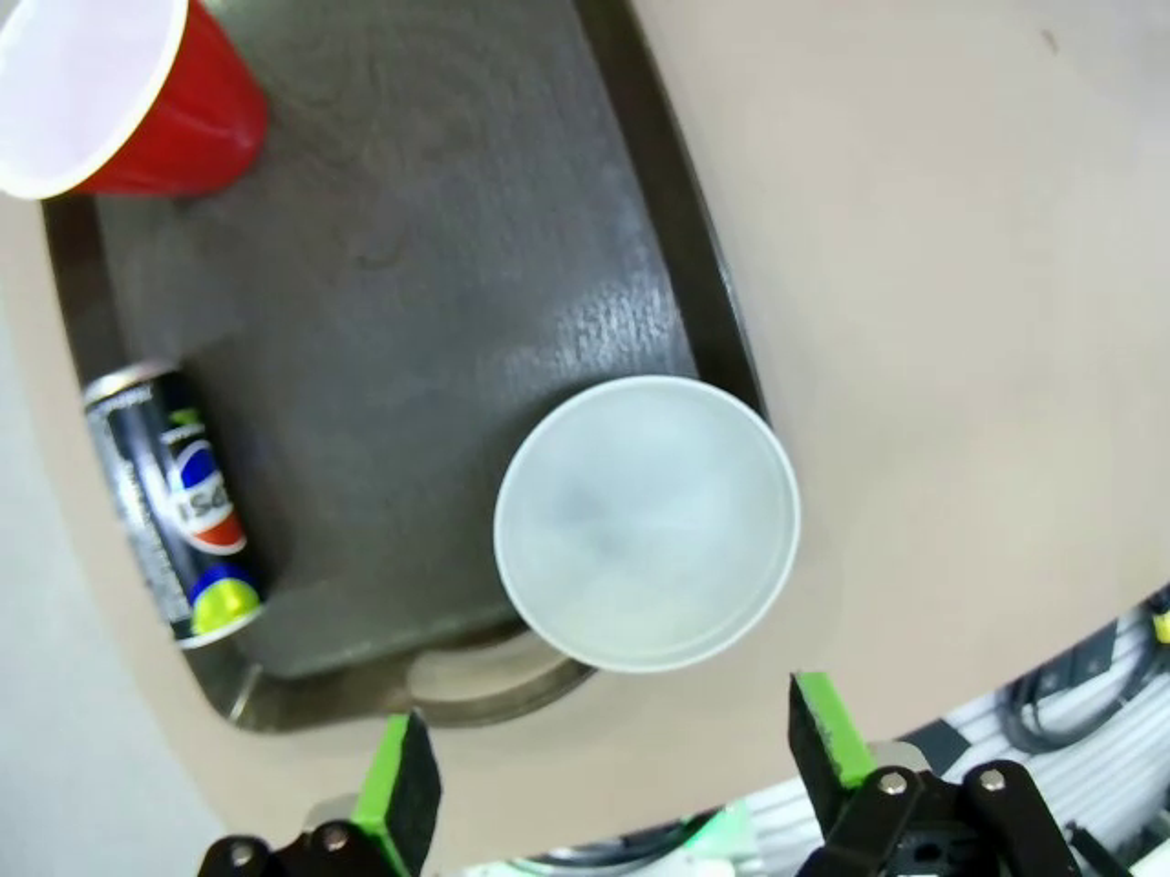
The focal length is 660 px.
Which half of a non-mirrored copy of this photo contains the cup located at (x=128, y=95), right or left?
left
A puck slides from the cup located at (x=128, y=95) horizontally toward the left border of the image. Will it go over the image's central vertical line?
no
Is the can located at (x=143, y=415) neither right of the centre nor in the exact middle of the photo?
yes
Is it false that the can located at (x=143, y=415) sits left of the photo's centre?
no
